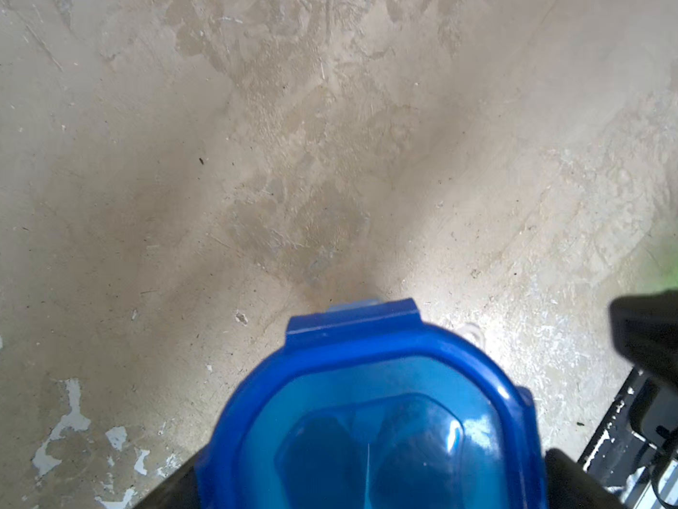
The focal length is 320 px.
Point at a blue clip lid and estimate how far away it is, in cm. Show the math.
Position in the image: (371, 462)
Opposite edges: (211, 439), (537, 437)
Size in the image = sqrt((537 - 211)**2 + (439 - 437)**2) = 326 px
Physical size ~ 7.9 cm
Depth = focal length * physical size / size in the image = 320 * 7.9 / 326 = 7.8 cm
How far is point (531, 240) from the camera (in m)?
0.228
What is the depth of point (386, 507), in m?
0.078
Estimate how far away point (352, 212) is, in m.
0.222
